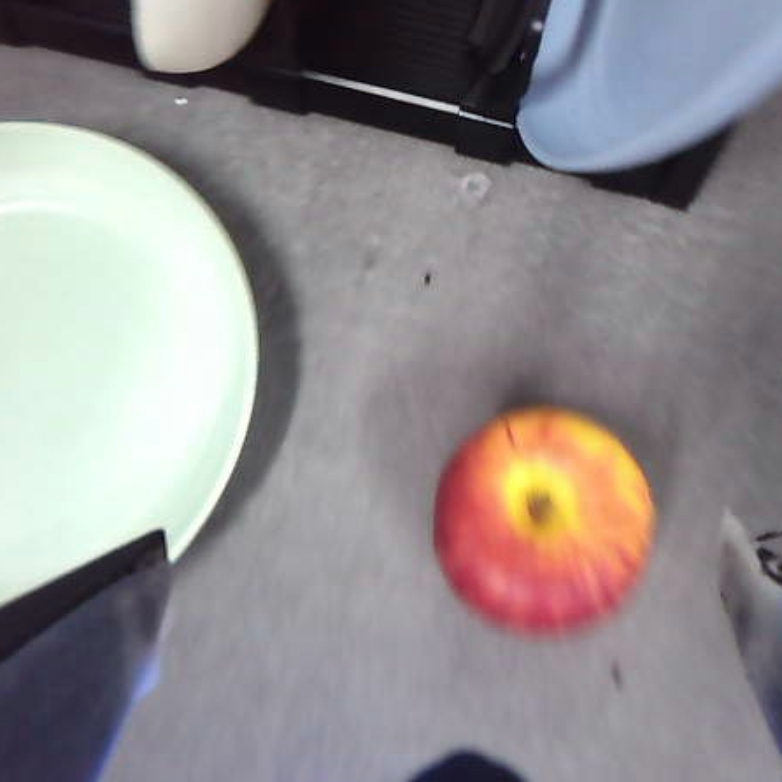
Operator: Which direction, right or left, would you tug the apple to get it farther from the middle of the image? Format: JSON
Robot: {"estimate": "right"}
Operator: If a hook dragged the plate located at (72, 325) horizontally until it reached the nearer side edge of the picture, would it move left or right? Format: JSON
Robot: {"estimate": "left"}
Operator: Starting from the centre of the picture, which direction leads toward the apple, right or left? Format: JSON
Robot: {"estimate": "right"}
